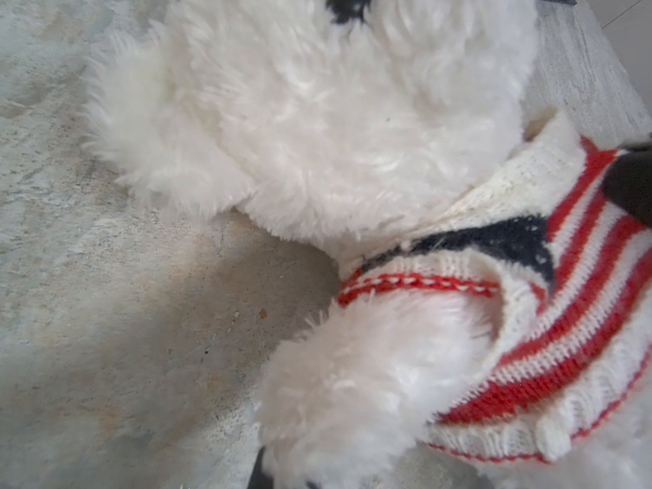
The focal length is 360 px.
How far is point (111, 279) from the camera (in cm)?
13.6
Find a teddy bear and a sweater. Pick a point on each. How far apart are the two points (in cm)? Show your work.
Teddy bear: pixel (316, 95), depth: about 10.1 cm
Sweater: pixel (533, 244), depth: about 11.2 cm
Gap across the image: about 7.8 cm
Depth gap = 11.2 - 10.1 = 1.1 cm
Total distance = sqrt(gap across the image^2 + depth gap^2) = sqrt(7.8^2 + 1.1^2) = 7.9 cm
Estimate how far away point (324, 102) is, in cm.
10.2
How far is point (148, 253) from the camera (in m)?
0.144
